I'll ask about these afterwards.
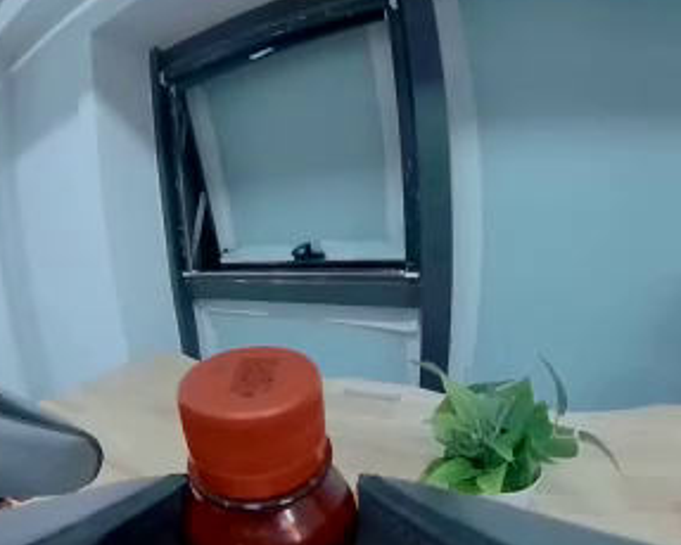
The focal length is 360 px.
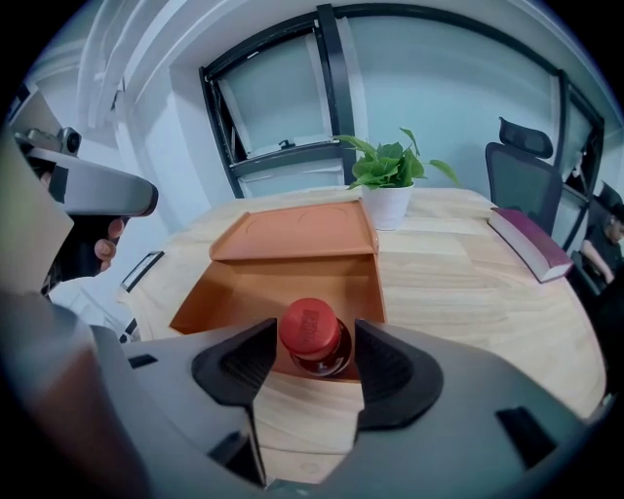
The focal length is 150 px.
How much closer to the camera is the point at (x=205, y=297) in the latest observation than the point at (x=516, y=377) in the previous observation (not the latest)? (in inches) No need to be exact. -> 32 in
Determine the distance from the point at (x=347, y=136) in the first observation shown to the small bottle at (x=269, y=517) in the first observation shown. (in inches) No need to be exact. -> about 46 in
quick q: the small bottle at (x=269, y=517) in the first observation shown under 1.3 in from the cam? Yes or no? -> no
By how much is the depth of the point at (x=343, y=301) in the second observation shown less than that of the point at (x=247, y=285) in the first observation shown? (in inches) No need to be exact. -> 39 in
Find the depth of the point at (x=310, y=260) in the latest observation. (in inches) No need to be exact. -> about 8 in
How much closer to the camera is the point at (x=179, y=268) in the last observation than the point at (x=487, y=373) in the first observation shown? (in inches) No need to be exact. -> 27 in
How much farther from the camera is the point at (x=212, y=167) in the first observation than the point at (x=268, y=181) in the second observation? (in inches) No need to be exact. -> 10 in
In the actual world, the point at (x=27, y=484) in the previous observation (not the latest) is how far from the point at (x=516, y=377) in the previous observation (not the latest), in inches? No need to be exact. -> about 44 in
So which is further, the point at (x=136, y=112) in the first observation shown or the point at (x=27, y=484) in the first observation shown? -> the point at (x=136, y=112) in the first observation shown
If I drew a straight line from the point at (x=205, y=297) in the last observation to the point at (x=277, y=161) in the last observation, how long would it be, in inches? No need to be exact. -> about 38 in
